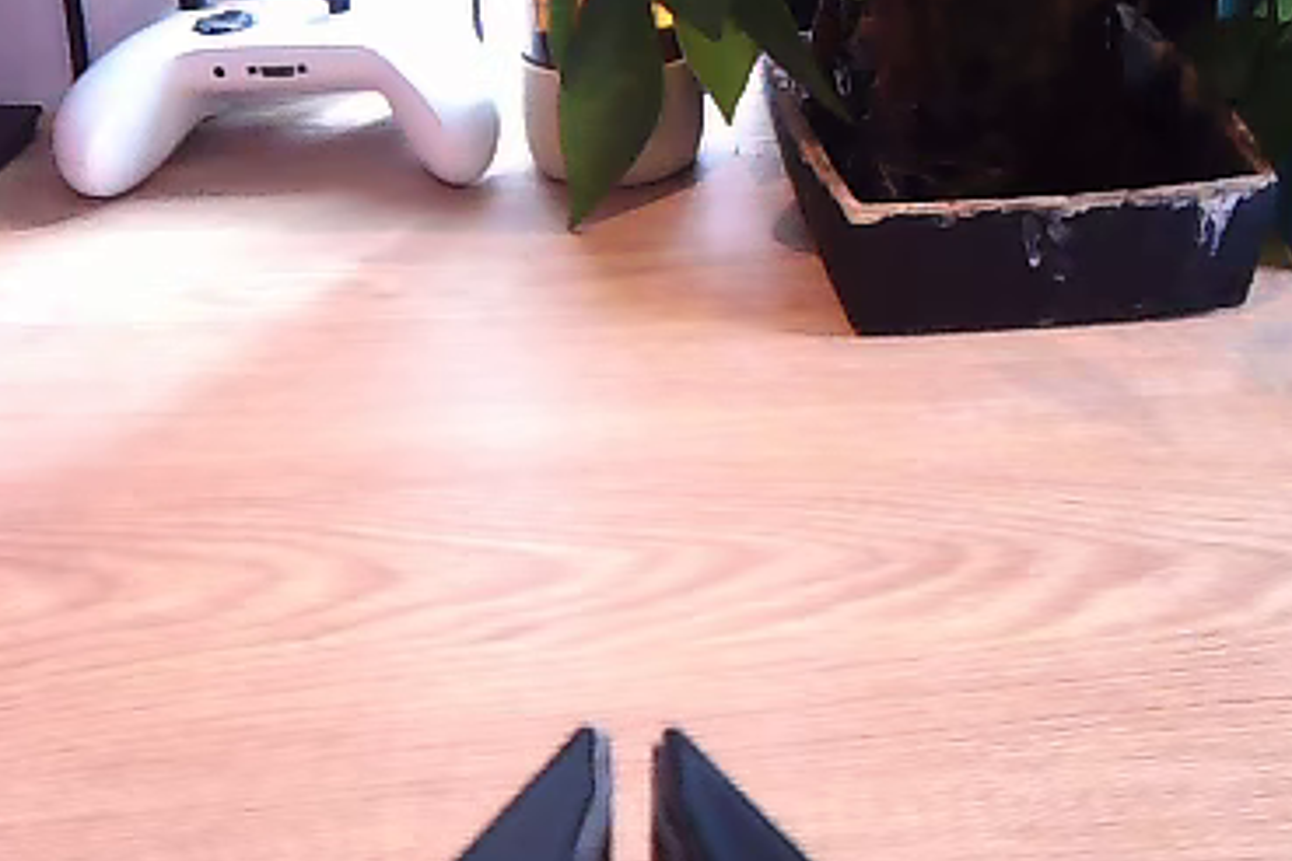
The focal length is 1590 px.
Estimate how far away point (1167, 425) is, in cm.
41.0
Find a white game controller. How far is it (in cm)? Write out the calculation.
Pixel: (204, 57)
Edges: (69, 91), (486, 79)
Size in pixels = √((486 − 69)² + (91 − 79)²) = 417 px
Real size ≈ 14.6 cm
Distance from the camera = focal length × real size / size in pixels = 1590 × 14.6 / 417 = 55.7 cm
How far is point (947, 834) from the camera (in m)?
0.298
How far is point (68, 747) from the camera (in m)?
0.330
